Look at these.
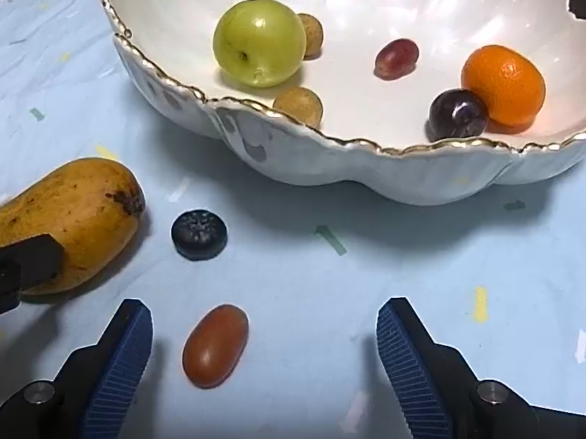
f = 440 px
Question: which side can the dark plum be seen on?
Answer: right

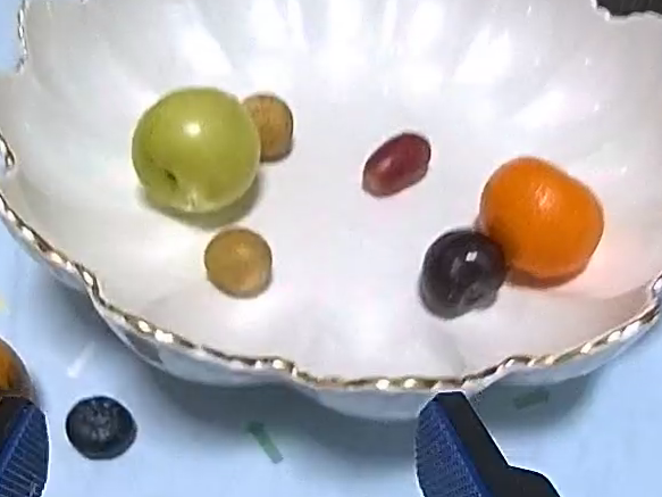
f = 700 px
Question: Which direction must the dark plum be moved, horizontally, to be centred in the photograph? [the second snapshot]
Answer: left

